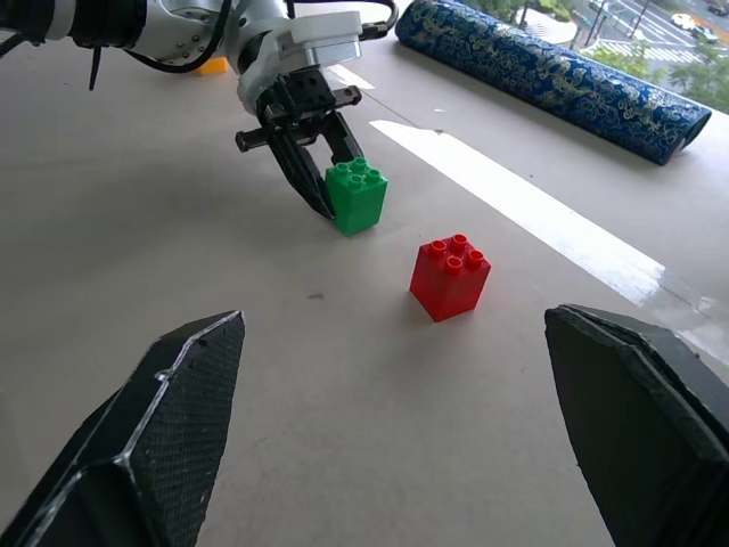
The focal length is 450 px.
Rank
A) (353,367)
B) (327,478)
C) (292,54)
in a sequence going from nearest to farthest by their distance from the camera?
1. (327,478)
2. (353,367)
3. (292,54)

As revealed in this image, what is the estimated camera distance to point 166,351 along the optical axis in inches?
2.95

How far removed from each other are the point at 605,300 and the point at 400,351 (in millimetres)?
144

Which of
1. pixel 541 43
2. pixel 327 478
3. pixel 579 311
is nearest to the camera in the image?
pixel 579 311

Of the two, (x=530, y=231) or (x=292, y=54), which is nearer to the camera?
(x=292, y=54)

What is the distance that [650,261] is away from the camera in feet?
1.045

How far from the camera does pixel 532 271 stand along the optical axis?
0.987 ft

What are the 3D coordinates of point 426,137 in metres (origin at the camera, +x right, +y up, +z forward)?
(0.064, 0.129, 0.428)

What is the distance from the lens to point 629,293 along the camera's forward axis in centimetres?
29.4

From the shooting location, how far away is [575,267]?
0.307 metres

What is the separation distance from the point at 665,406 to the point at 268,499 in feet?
0.546

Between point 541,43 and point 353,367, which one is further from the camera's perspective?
point 541,43

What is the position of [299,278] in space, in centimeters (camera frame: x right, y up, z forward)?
(-3.7, -0.4, 28.1)

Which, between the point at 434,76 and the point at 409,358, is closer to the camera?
the point at 409,358

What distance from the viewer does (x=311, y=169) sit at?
1.014ft

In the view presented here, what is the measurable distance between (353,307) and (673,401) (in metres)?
0.212

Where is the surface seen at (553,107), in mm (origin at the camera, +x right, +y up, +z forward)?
(210, 178, 484)

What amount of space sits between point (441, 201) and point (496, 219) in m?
0.044

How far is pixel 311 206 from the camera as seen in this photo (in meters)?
0.319

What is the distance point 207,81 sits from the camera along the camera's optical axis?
459mm

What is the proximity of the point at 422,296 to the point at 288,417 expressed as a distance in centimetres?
10.7

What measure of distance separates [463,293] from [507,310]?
0.121 ft

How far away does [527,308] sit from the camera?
0.276m
